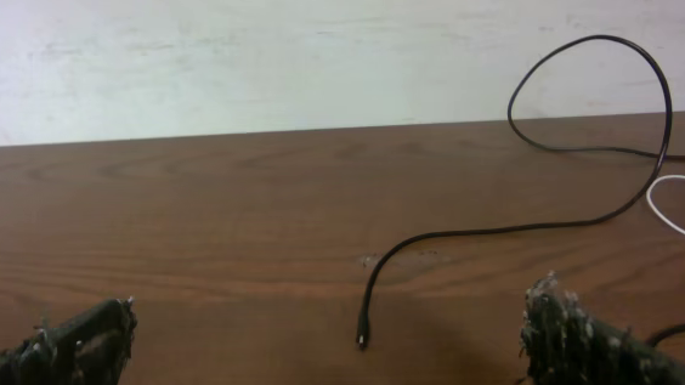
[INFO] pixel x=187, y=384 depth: 25.8 cm
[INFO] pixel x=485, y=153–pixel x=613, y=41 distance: 24.5 cm
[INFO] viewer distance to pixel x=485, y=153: 51.8 cm
